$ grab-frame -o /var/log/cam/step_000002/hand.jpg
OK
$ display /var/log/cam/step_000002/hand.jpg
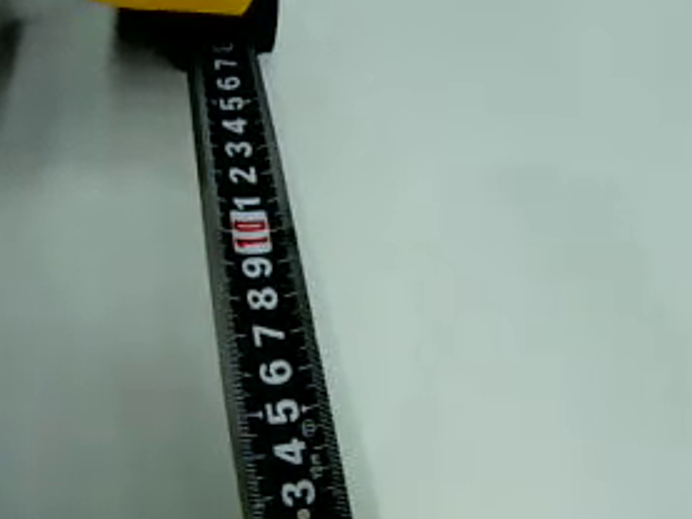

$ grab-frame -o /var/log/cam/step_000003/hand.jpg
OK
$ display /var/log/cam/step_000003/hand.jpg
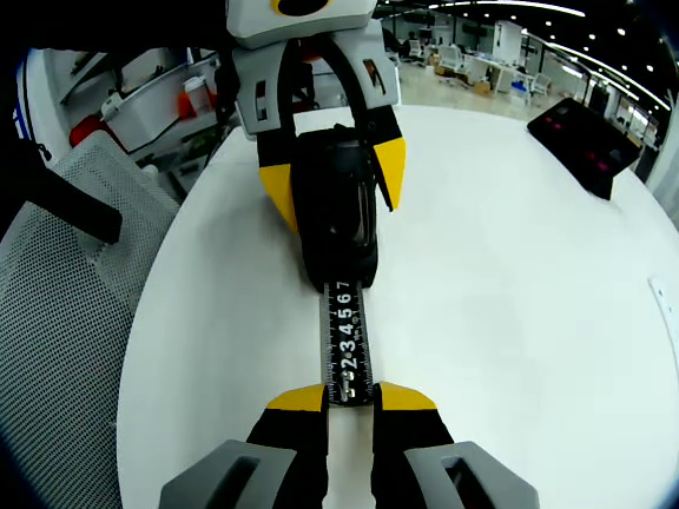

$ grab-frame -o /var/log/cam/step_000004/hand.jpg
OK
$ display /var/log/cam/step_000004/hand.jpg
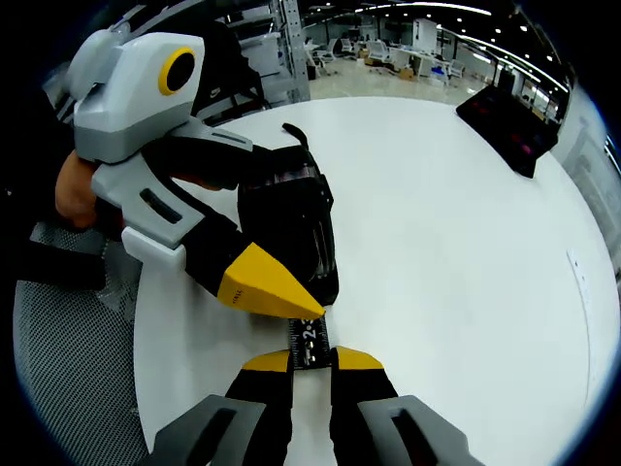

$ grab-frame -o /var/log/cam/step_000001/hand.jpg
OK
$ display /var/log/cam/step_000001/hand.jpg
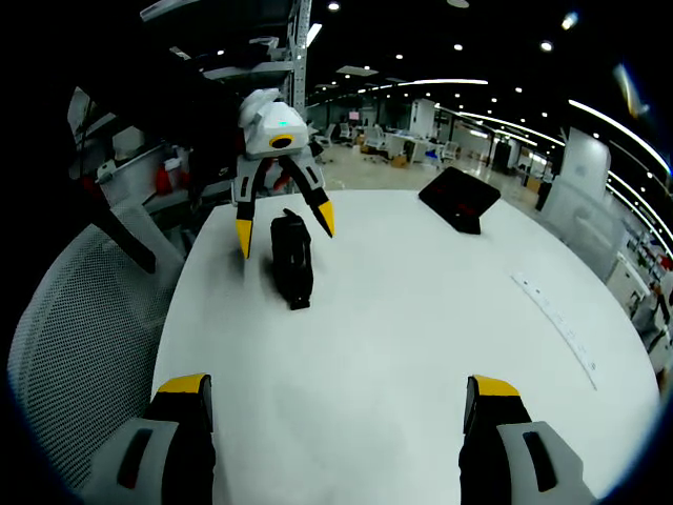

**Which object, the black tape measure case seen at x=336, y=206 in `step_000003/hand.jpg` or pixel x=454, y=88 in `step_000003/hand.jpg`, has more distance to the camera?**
Pixel x=454, y=88 in `step_000003/hand.jpg`

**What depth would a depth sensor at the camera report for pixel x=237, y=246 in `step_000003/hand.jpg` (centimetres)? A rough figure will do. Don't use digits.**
Twenty-one centimetres

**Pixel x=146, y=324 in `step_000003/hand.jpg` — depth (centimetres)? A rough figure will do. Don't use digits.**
Sixteen centimetres

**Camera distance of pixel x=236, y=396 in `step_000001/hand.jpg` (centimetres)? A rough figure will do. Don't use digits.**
Seventeen centimetres

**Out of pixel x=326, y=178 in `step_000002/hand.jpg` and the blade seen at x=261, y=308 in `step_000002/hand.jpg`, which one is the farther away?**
Pixel x=326, y=178 in `step_000002/hand.jpg`

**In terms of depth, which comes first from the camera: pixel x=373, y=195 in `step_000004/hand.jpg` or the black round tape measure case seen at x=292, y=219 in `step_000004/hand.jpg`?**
The black round tape measure case seen at x=292, y=219 in `step_000004/hand.jpg`

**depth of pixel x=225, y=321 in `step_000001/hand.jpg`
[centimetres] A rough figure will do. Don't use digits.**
Twenty-four centimetres

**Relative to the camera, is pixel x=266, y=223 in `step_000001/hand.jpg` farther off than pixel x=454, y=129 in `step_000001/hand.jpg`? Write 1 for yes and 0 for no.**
0

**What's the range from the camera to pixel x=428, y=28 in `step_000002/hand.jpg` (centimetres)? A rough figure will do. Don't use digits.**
Nineteen centimetres

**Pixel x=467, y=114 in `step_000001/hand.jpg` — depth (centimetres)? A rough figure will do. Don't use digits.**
Four hundred nineteen centimetres

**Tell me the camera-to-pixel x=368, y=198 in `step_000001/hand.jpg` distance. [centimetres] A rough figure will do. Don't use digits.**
Fifty-five centimetres

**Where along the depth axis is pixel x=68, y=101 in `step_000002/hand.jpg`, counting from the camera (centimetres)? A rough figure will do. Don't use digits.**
Eighteen centimetres

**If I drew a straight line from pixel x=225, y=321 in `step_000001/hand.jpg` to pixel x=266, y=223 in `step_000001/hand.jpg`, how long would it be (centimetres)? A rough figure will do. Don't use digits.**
Twenty-five centimetres

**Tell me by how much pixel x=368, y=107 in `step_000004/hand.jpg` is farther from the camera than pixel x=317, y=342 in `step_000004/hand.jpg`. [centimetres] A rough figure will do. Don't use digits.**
Twenty-one centimetres

